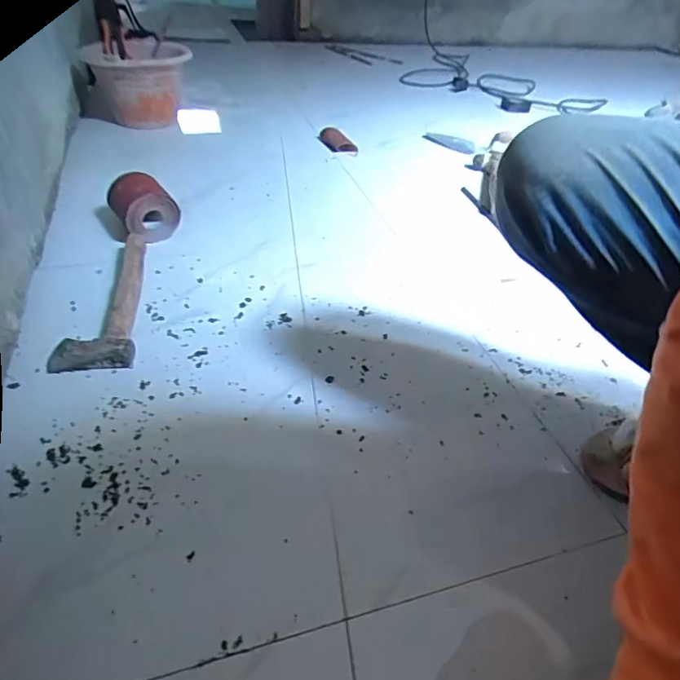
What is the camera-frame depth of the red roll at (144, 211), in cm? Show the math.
Edges: (123, 173), (166, 239)
Real span parallel to the image plane ≈ 13.9 cm
Span in pixels = sqrt((166 - 123)^2 + (239 - 173)^2) = 79 px
Focal length ≈ 490 px
Depth = focal length * real span / span in pixels = 490 * 13.9 / 79 = 86.2 cm
